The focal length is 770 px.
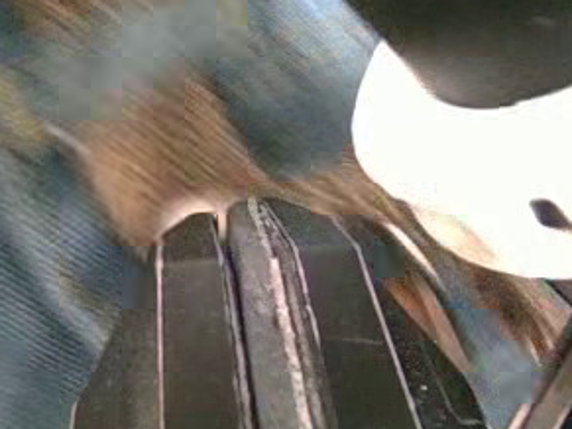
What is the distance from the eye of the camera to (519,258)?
0.081 meters

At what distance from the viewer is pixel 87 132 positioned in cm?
13.0

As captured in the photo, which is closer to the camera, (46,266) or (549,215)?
(549,215)

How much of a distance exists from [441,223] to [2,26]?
0.087 m

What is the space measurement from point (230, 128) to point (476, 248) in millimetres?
60

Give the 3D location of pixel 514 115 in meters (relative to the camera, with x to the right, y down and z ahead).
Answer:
(0.020, -0.009, 0.071)

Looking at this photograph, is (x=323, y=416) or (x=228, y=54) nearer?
(x=323, y=416)

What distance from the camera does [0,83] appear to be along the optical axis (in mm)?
128

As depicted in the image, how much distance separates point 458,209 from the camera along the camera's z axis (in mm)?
79

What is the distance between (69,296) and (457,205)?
0.072m

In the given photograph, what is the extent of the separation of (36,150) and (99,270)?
0.023 m

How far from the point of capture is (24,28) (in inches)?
5.15

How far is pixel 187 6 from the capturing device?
128 millimetres

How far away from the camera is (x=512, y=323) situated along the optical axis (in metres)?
0.129

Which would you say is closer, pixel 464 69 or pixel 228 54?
pixel 464 69

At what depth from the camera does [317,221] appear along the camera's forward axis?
83 millimetres

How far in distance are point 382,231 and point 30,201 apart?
0.194 ft

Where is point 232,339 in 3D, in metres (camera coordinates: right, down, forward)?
(-0.005, 0.011, 0.066)

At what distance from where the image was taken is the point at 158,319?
6.7 cm

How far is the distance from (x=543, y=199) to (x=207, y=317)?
0.033 metres

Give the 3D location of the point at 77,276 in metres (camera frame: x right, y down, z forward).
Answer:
(-0.035, 0.010, 0.127)
